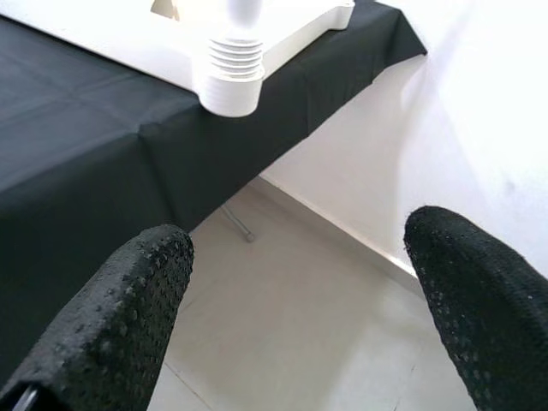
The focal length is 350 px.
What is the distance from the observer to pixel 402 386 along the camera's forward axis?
2.734 ft

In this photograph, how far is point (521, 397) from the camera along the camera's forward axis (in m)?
0.062

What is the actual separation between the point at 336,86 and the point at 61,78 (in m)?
0.337

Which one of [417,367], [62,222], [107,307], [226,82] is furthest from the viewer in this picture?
[417,367]

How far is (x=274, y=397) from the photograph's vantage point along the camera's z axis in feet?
2.602

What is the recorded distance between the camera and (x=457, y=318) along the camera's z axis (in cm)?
7.6

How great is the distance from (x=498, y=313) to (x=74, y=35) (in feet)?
1.382

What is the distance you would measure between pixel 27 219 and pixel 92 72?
0.180m

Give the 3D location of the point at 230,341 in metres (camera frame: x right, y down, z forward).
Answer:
(-0.113, 0.333, 0.851)

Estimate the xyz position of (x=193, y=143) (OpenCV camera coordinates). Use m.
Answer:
(-0.071, -0.052, 0.299)

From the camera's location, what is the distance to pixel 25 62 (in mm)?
313

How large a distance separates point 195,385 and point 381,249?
0.593 meters

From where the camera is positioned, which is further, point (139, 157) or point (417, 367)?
point (417, 367)

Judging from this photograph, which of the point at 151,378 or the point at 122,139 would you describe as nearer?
the point at 151,378

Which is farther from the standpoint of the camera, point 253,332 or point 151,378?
point 253,332

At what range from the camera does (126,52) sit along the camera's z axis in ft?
1.102

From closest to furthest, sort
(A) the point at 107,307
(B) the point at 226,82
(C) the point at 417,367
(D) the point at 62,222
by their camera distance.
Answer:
(A) the point at 107,307, (D) the point at 62,222, (B) the point at 226,82, (C) the point at 417,367

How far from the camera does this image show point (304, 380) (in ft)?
2.688

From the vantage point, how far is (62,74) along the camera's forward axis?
0.309 meters

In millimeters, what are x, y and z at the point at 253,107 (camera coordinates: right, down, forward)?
(-21, -86, 311)

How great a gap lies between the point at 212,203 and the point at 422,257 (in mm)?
274

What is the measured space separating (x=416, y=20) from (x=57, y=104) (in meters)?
0.655

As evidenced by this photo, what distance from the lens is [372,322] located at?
0.928 m
